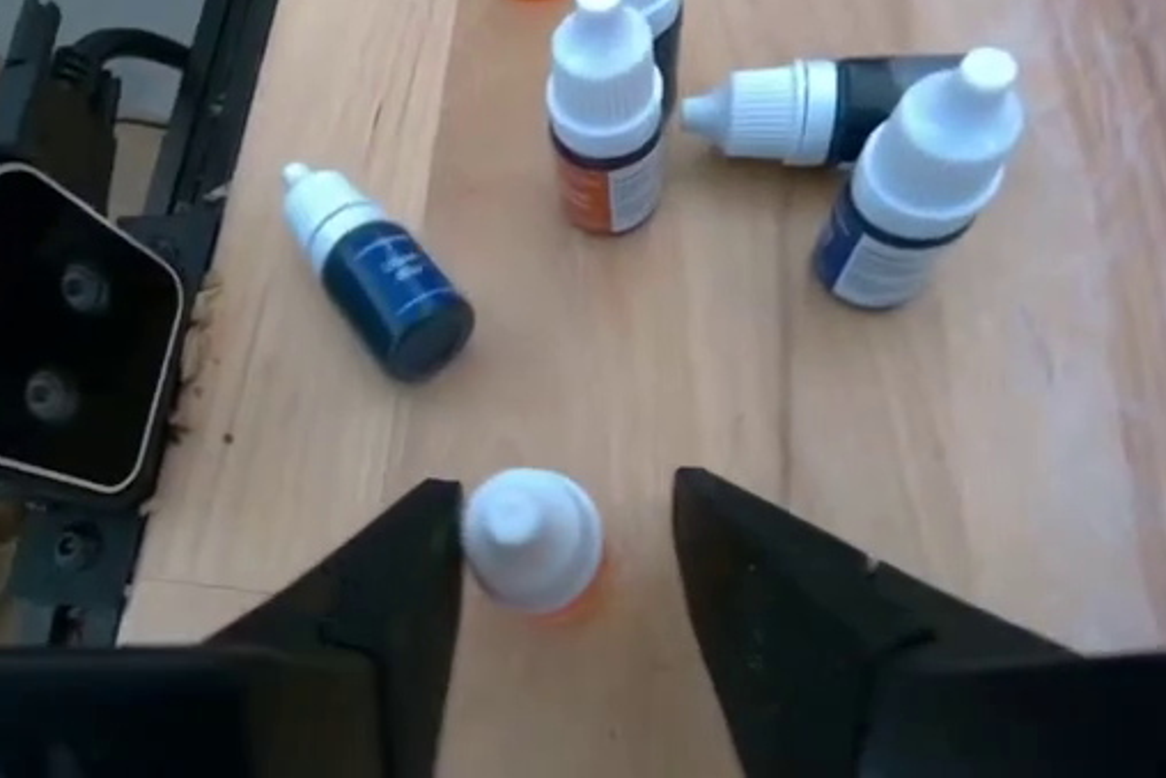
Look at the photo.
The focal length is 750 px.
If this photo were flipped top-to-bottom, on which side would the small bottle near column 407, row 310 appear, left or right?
left
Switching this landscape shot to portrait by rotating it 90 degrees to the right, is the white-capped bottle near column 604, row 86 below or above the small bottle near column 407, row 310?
below
